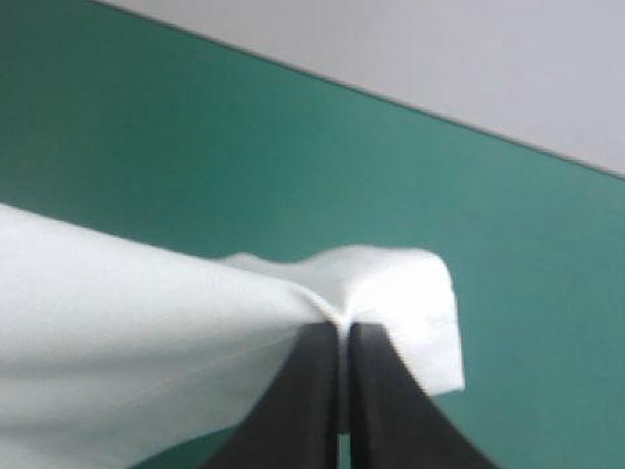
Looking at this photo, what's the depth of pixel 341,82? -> Approx. 373 mm
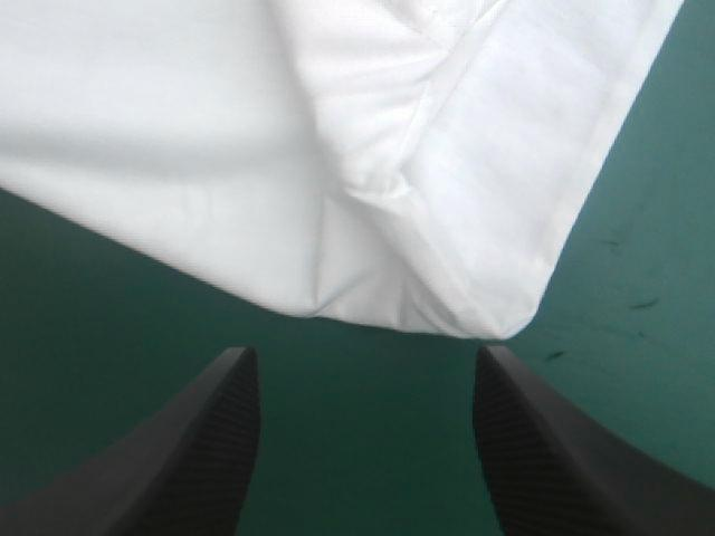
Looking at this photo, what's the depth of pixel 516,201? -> Approx. 183 mm
